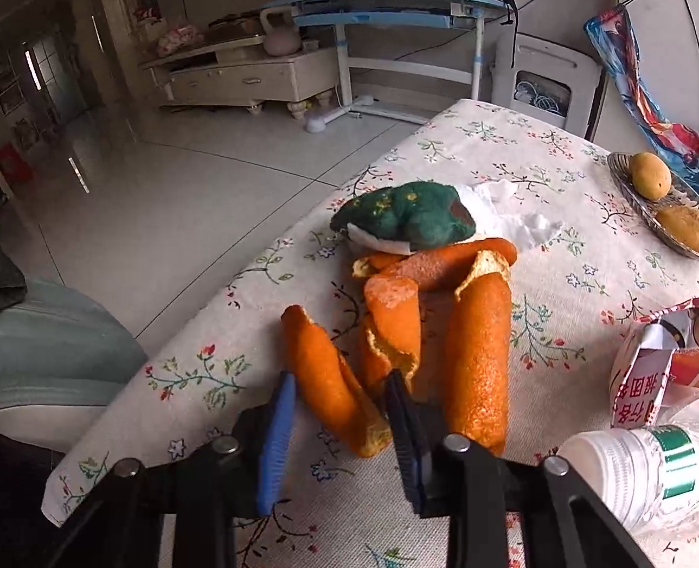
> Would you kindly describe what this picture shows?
Two dark gripper jaws reach over a table with a floral cloth, towards several curled pieces of orange peel, with a dark green lumpy object, a bottle and a basket of yellowish items also on the table in a tiled room.
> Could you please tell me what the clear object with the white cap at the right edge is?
A plastic bottle
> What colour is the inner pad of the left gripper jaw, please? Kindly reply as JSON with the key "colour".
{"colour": "blue"}
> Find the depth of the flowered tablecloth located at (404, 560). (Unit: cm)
8.7 cm
